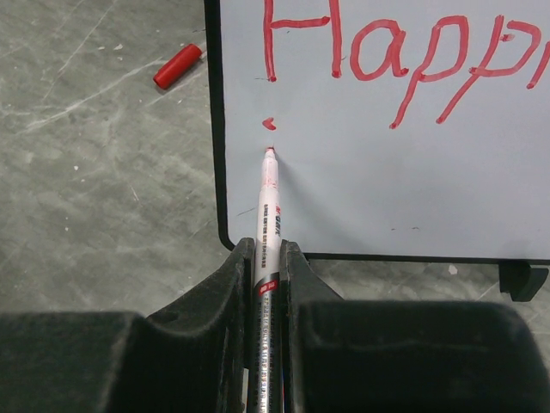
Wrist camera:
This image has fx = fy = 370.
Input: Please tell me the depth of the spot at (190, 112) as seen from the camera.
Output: Estimated at 28.8 cm.
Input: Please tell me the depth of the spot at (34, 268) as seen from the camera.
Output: Estimated at 25.7 cm.
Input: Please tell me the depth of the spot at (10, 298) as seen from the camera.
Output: Estimated at 25.1 cm.
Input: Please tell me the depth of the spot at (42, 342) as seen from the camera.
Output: Estimated at 3.5 cm.
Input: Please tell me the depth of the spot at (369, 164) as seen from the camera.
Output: Estimated at 19.4 cm.
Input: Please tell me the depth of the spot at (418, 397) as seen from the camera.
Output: Estimated at 3.0 cm.
